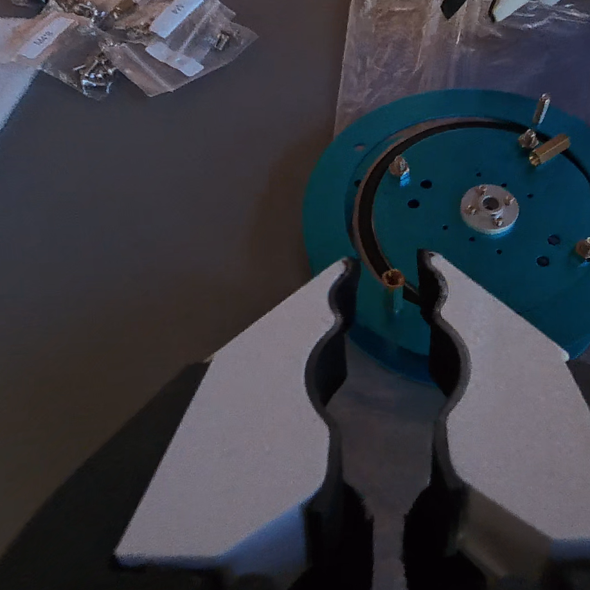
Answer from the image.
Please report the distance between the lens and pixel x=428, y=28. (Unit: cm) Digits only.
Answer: 25.8
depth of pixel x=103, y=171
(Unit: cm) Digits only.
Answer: 24.1
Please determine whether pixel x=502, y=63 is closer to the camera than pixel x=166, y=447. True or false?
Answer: false
